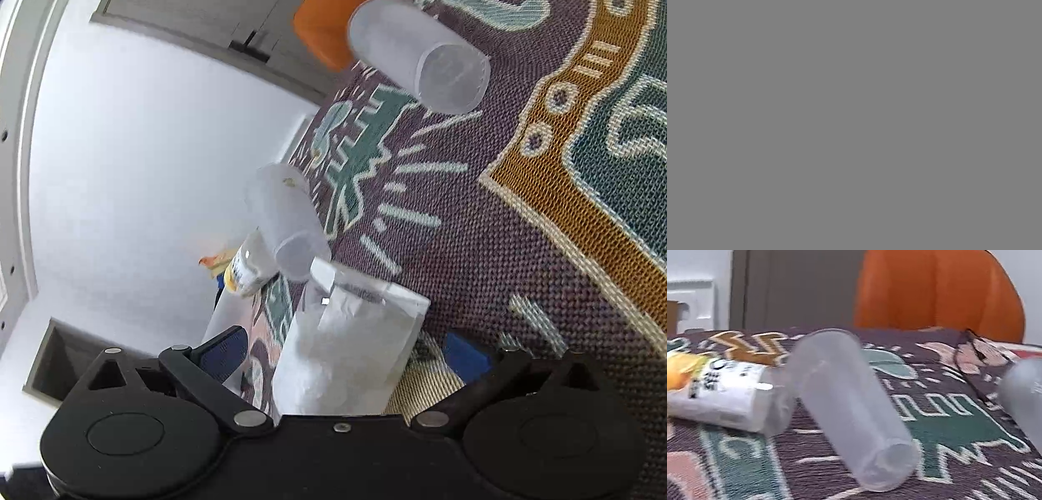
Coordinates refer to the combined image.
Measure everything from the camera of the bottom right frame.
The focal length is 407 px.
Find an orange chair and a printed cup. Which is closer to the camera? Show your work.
Orange chair: at (938, 287), depth ≈ 94.5 cm
Printed cup: at (723, 390), depth ≈ 32.8 cm
Comparison: 32.8 < 94.5
Closer to the camera: printed cup
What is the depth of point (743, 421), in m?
0.338
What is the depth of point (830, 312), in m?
1.836
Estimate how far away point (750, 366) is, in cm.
34.1
